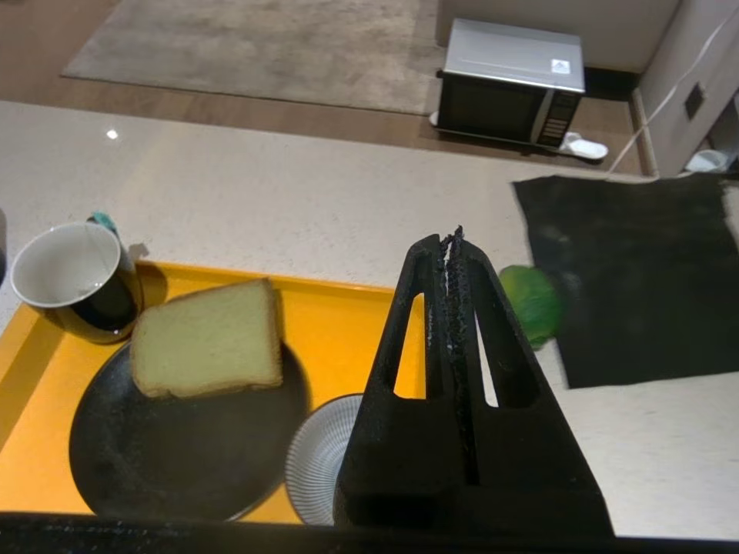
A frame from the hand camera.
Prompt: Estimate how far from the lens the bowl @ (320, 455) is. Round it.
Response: About 42cm from the camera.

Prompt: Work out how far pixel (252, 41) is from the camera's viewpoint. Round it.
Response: Roughly 221cm from the viewpoint.

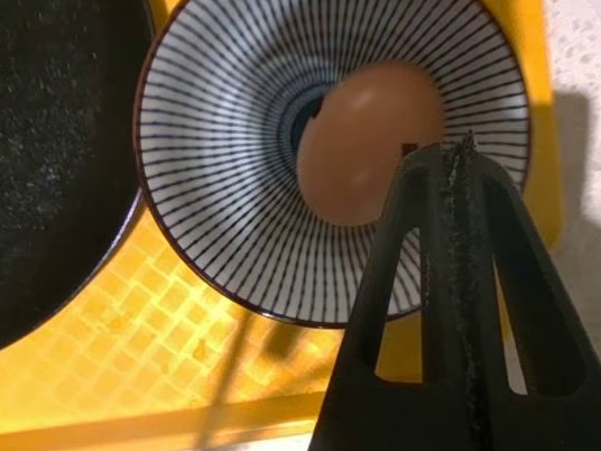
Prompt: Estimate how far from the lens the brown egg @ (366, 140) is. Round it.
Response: About 23cm from the camera.

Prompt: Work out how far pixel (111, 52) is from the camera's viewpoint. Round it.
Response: Roughly 26cm from the viewpoint.

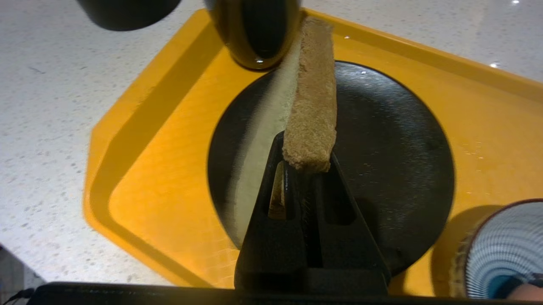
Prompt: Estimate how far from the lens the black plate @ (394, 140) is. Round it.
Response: About 24cm from the camera.

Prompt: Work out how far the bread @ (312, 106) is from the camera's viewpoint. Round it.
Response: Roughly 10cm from the viewpoint.

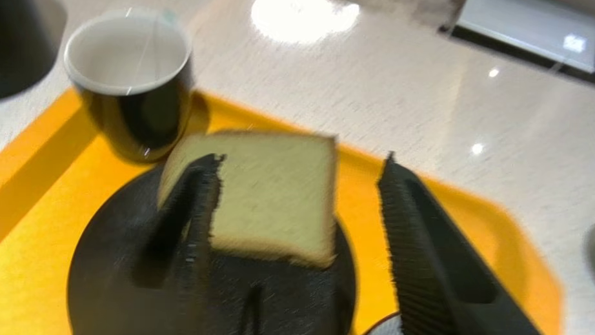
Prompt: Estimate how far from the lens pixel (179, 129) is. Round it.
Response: About 33cm from the camera.

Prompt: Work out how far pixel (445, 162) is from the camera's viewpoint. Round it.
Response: Roughly 41cm from the viewpoint.

